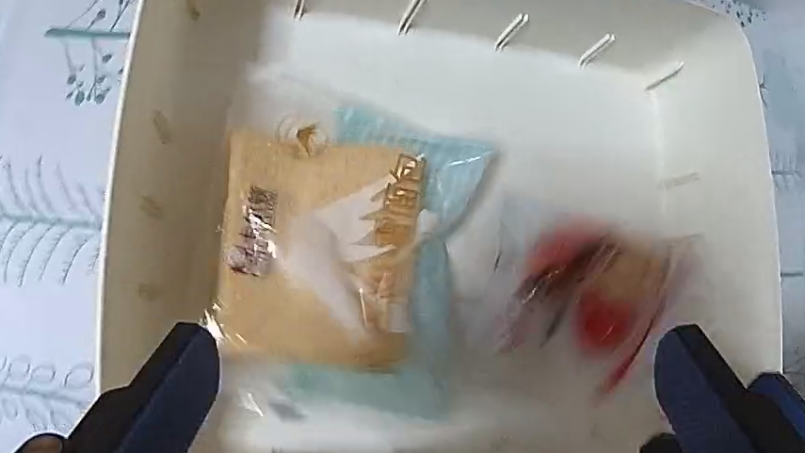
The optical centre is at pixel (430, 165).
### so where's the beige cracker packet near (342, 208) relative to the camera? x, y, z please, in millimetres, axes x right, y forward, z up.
[-40, 257, -16]

